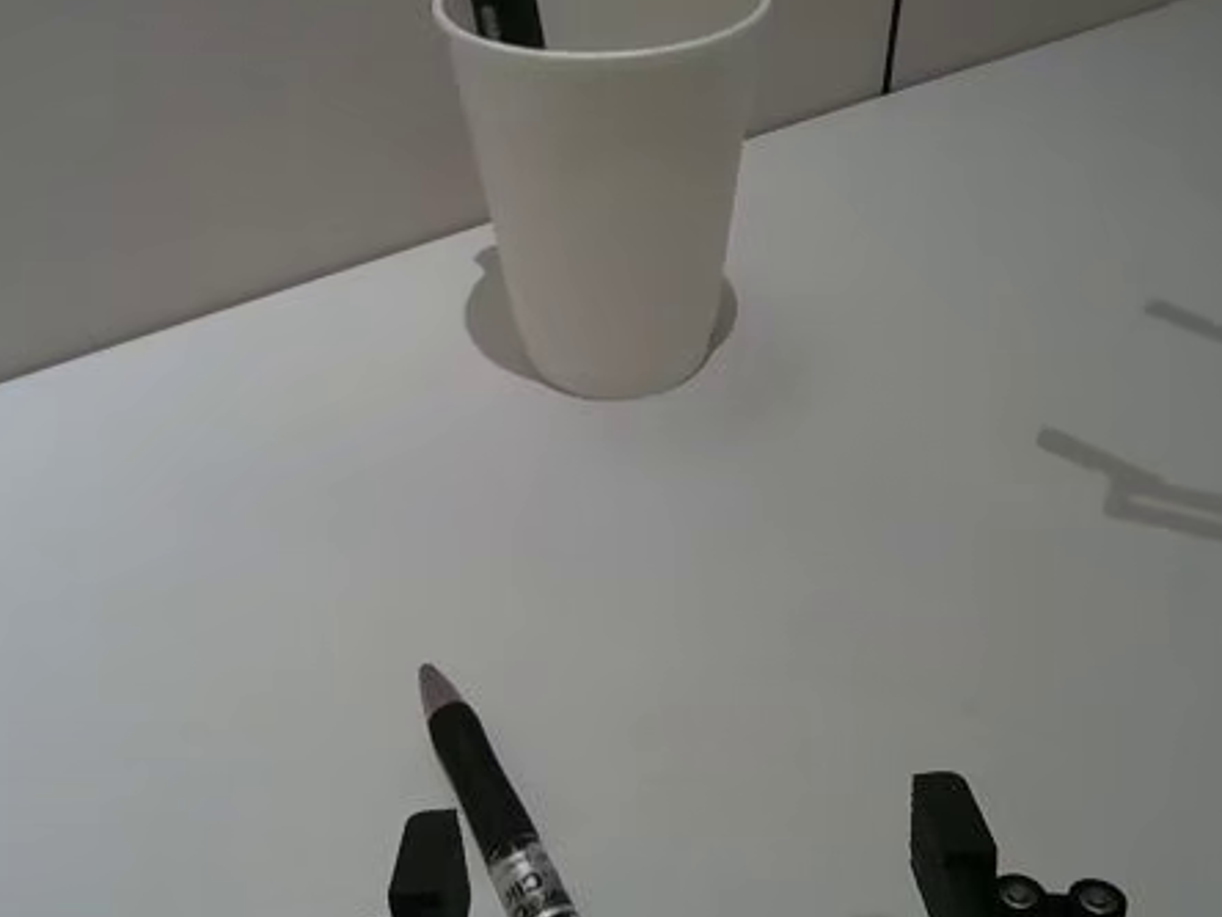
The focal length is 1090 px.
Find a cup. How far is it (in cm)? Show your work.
Position in the image: (601, 166)
Edge pixels: (486, 199), (746, 128)
Size in the image = √((746 - 486)² + (199 - 128)²) = 270 px
True size ≈ 7.4 cm
Depth = focal length × true size / size in the image = 1090 × 7.4 / 270 = 29.9 cm
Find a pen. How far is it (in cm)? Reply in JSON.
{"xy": [507, 866], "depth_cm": 22.3}
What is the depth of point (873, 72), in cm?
49.6
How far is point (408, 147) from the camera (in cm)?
38.8
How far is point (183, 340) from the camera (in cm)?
37.1
